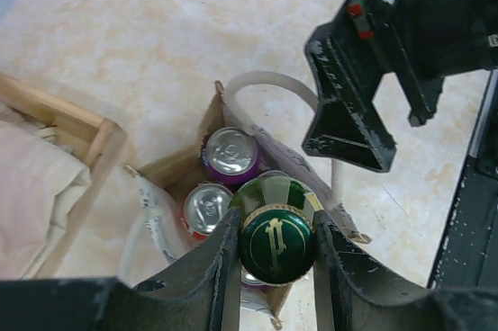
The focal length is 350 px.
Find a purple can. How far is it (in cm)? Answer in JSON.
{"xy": [230, 156], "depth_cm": 37.8}
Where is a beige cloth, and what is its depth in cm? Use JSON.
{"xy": [36, 182], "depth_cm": 36.1}
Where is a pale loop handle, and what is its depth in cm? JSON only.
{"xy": [252, 78], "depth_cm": 27.2}
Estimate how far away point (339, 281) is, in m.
0.08
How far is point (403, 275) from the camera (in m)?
0.49
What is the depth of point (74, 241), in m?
0.45
